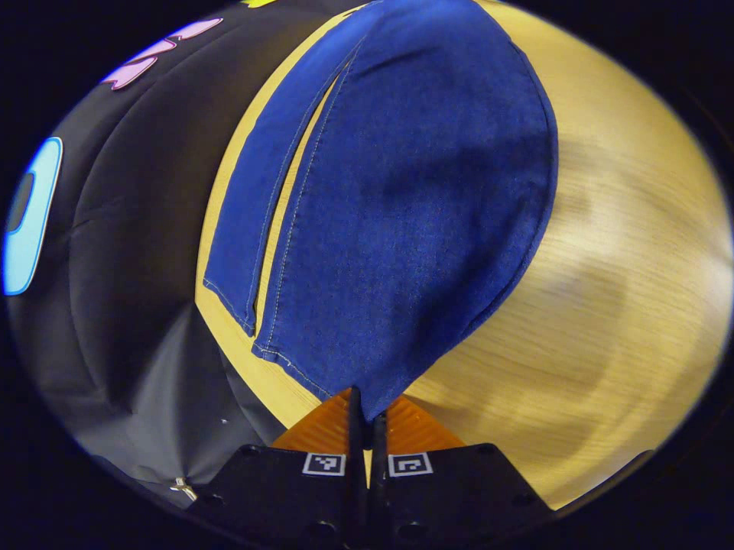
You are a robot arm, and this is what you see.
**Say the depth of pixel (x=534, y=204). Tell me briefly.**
0.083 m from the camera.

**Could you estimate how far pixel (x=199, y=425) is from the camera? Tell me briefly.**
I'd say 0.340 m.

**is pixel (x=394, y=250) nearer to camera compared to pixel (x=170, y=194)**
Yes

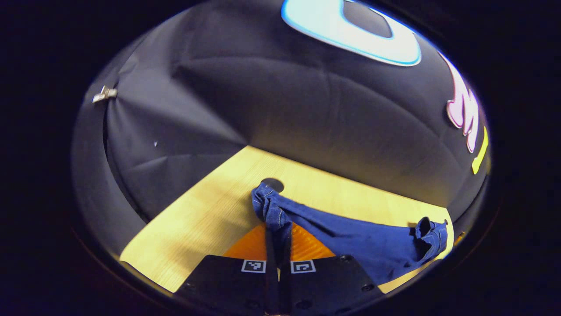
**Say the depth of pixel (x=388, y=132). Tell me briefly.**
0.203 m from the camera.

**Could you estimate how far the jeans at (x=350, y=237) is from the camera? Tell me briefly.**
I'd say 0.177 m.

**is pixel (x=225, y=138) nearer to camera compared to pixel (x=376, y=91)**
No

